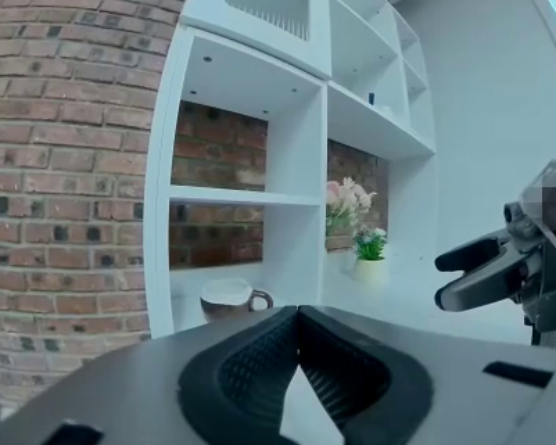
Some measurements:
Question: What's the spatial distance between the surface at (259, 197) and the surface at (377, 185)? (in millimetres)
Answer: 937 mm.

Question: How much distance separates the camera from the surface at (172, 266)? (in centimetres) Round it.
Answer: 54 cm.

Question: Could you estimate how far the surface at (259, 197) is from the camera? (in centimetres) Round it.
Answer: 32 cm.

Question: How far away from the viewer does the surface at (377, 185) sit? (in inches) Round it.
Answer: 41 in.

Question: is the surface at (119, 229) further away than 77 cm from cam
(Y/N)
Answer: N.

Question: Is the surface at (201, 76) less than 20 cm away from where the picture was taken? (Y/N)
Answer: N.

